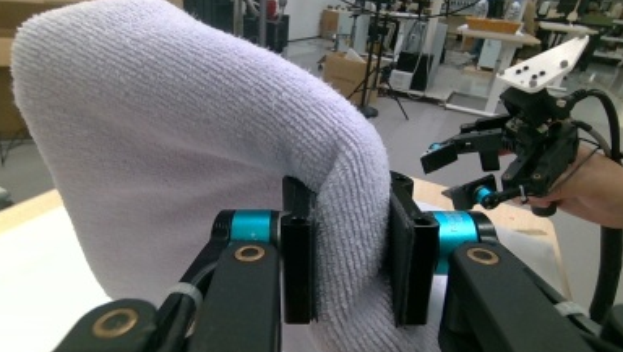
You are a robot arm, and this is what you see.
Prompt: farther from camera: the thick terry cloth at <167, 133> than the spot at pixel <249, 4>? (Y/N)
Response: N.

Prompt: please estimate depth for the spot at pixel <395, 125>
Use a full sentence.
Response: Measured from the camera, the spot at pixel <395, 125> is 263.2 cm away.

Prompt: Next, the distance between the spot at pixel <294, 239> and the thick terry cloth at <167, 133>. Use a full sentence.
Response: The distance of the spot at pixel <294, 239> from the thick terry cloth at <167, 133> is about 4.4 cm.

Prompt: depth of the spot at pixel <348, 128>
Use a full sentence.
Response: The camera is separated from the spot at pixel <348, 128> by 8.6 cm.

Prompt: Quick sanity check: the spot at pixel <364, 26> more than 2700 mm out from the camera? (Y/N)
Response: Y.

